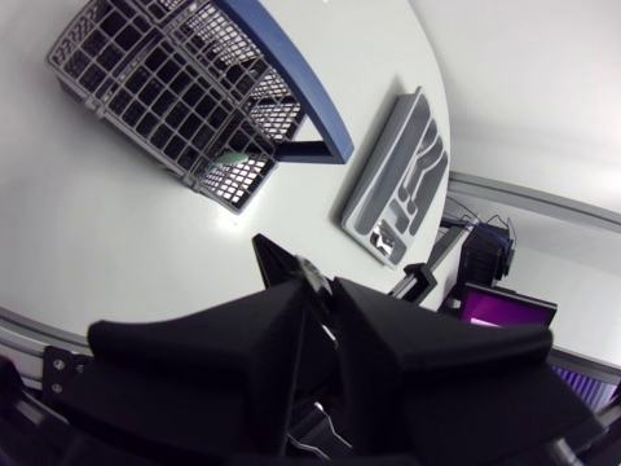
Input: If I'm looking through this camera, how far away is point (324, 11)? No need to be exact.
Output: 15 inches or so.
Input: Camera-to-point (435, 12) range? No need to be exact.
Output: Point (435, 12) sits about 21 inches away.
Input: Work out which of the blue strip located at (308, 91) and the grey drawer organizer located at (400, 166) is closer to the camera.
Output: The blue strip, it seems.
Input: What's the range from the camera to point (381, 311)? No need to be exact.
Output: It's about 3 inches away.
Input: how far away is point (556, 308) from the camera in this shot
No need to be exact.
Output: The depth is 34 inches.
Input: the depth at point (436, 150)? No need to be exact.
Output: Looks like 27 inches.
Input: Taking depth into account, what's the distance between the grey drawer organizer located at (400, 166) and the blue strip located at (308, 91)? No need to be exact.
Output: Around 19 inches.
